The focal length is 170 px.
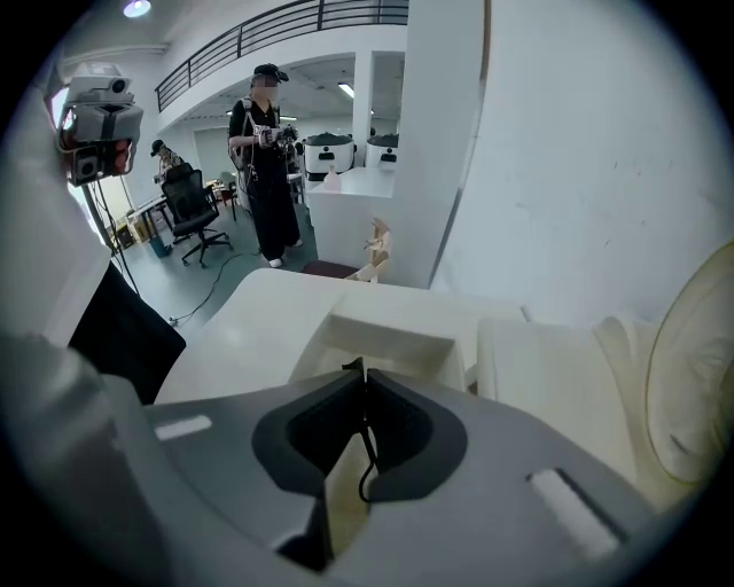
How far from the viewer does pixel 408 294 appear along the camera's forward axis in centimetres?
25.2

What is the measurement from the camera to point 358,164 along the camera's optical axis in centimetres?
201.0

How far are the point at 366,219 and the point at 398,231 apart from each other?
15.1cm

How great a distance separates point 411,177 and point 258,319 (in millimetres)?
679

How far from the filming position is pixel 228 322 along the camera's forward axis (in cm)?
20.3

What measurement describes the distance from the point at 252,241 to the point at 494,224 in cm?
236.3

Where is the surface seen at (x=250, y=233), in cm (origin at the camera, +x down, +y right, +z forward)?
(-78.5, -158.1, 204.7)

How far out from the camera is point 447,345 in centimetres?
13.8

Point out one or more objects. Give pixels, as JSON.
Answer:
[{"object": "drawer", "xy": [388, 338]}]

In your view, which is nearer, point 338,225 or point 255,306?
point 255,306

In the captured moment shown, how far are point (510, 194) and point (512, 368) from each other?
0.41 m

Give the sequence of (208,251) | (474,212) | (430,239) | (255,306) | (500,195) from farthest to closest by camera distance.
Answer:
1. (208,251)
2. (430,239)
3. (474,212)
4. (500,195)
5. (255,306)

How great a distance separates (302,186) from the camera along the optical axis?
2500 mm

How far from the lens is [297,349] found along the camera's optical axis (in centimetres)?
18.7

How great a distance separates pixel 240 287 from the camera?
0.823 ft

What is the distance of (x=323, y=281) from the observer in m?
0.27

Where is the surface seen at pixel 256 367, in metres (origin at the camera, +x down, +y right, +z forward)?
(0.087, -0.124, 0.166)

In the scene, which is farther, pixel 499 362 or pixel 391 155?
pixel 391 155
